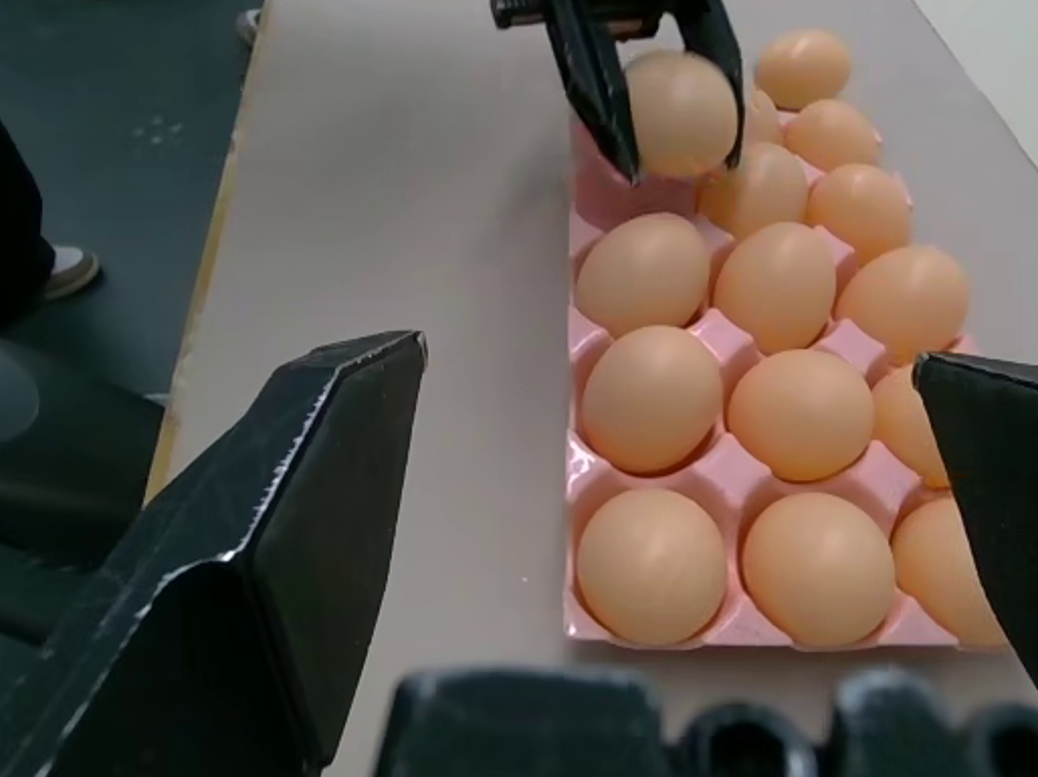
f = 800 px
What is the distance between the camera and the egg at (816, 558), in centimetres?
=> 20.5
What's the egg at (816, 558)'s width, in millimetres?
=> 39
